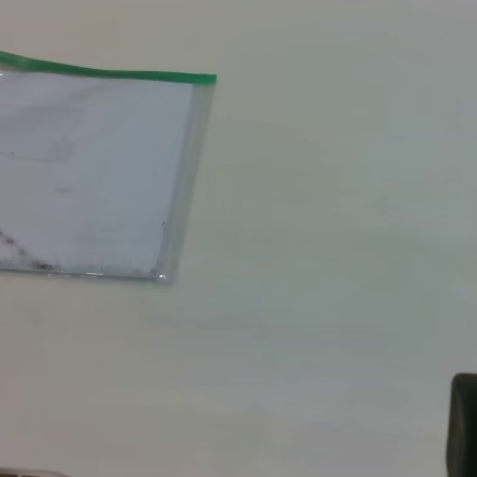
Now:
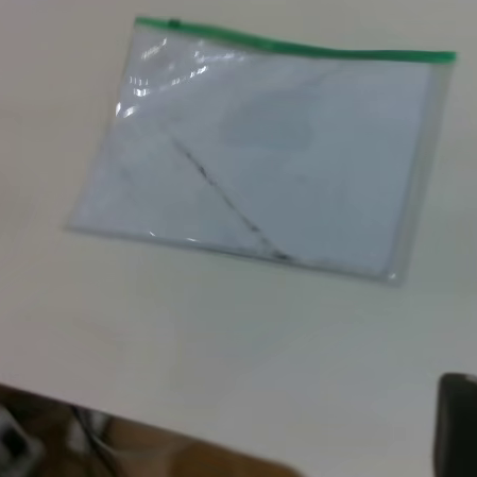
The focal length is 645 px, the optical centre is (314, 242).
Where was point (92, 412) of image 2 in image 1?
out of view
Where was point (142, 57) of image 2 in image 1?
out of view
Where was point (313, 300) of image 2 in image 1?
[78, 306]
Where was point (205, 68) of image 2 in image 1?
out of view
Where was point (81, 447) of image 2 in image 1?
out of view
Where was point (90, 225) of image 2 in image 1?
out of view
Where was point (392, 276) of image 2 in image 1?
[161, 277]
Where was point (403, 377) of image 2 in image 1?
[173, 371]
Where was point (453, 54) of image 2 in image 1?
[213, 77]
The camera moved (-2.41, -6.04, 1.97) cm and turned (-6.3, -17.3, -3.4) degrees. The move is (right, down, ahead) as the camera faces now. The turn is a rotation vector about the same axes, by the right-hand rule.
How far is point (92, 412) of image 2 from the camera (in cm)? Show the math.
Match in image 1: out of view, so can't triangulate
Estimated depth ≈ 50.9 cm
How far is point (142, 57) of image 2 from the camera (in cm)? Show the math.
Match in image 1: out of view, so can't triangulate
Estimated depth ≈ 66.8 cm
